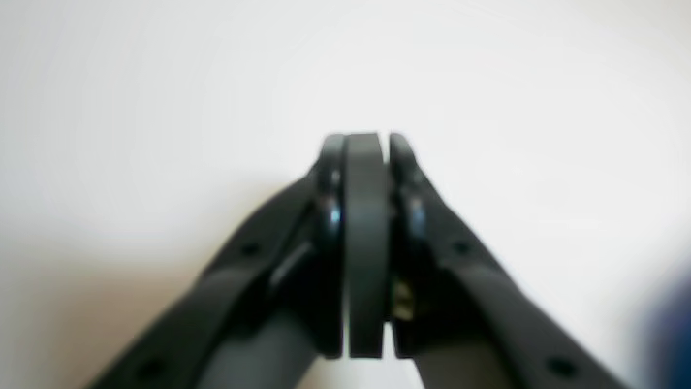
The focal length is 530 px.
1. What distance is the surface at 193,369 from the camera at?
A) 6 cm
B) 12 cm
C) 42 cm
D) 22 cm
A
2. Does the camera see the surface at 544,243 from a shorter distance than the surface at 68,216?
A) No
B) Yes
B
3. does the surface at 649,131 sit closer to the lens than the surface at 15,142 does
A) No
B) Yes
B
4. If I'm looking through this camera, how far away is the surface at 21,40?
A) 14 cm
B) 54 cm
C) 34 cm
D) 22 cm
D
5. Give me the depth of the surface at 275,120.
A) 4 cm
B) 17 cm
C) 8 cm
B
